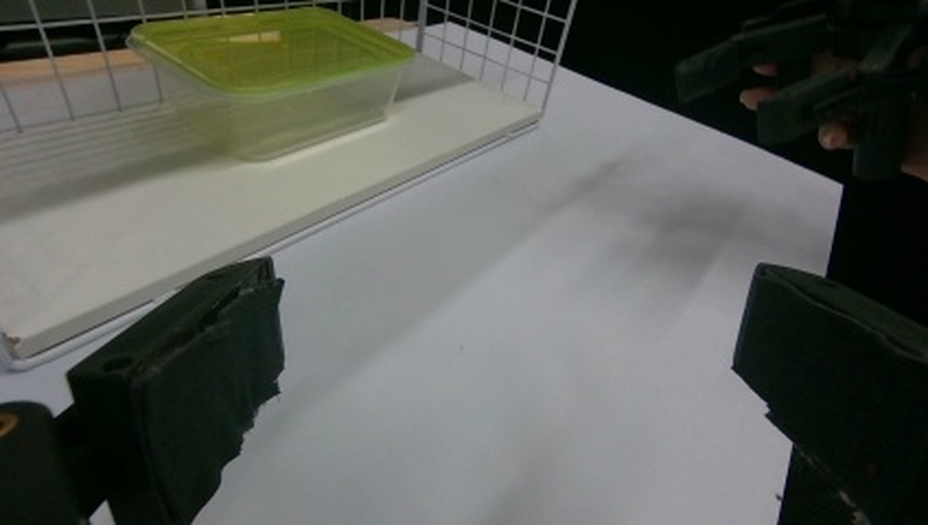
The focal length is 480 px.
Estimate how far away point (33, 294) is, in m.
0.188
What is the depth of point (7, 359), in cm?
17.6
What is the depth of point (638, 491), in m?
0.187
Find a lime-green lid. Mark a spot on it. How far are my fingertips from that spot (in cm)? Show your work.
Where the fingertips would meet: at (504, 294), depth: about 11.4 cm
Lime-green lid: at (272, 51), depth: about 35.4 cm
Forward = object depth - fingertip depth = 35.4 - 11.4 = 24.0 cm
Right of the fingertips: about -15.3 cm
Down from the fingertips: about -16.6 cm
Total distance = sqrt(forward^2 + right^2 + down^2) = sqrt(24.0^2 + (-15.3)^2 + (-16.6)^2) = 32.9 cm
